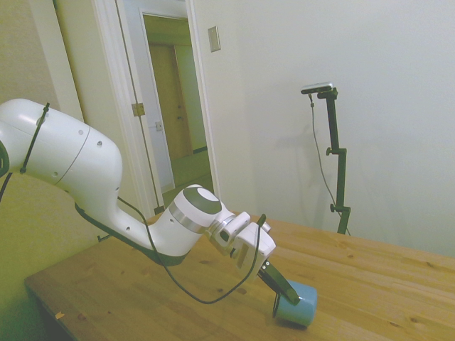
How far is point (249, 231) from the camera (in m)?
0.558
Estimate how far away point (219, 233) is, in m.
0.607
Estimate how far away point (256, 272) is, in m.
0.617
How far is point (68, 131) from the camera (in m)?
0.411
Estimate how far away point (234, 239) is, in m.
0.579
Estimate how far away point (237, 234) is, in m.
0.562
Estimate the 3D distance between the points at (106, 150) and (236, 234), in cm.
28.9
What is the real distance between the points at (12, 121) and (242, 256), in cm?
48.0
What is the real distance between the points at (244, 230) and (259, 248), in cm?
4.8
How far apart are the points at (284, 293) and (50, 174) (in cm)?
47.8
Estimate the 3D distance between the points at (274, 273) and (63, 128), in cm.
47.1
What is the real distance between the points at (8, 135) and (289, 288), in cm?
54.9
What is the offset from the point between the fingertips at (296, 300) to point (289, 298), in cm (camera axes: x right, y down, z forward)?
-1.6, -0.8, -0.7
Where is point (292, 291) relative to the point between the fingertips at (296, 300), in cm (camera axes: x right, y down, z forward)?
-0.9, -1.9, 0.0
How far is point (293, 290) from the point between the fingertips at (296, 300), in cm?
2.1
